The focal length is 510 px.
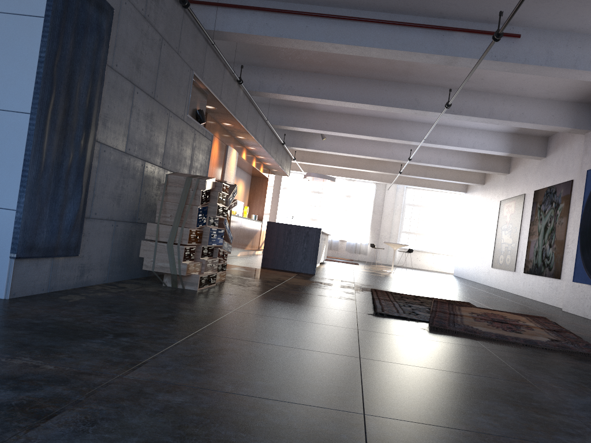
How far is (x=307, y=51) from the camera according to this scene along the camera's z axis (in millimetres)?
8968

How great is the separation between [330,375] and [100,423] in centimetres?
133

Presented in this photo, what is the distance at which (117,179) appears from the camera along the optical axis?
508cm

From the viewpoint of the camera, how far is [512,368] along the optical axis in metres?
3.65

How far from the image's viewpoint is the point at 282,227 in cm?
1059

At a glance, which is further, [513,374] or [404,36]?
[404,36]

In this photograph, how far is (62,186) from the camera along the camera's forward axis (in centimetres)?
407

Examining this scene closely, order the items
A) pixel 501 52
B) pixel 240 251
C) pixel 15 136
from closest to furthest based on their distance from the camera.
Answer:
1. pixel 15 136
2. pixel 501 52
3. pixel 240 251

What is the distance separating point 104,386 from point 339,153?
14243 mm

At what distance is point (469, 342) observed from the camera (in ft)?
14.8

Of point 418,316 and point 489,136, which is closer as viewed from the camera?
point 418,316

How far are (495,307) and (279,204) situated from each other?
46.8 ft

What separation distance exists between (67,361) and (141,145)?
357 cm

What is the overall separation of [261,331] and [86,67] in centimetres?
260

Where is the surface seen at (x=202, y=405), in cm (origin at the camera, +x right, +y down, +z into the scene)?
(-46, 70, 205)

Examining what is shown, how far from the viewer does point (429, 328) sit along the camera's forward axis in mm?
5056

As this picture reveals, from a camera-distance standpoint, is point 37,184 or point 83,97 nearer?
point 37,184

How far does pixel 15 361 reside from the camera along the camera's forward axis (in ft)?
7.52

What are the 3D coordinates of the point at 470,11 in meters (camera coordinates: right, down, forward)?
(2.01, -2.91, 6.71)

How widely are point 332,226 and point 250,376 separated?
21.6 metres

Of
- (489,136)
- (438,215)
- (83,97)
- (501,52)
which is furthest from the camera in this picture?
(438,215)

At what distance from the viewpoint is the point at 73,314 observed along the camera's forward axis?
3.44m

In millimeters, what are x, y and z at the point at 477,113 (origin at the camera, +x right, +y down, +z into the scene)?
(3080, -2284, 9825)
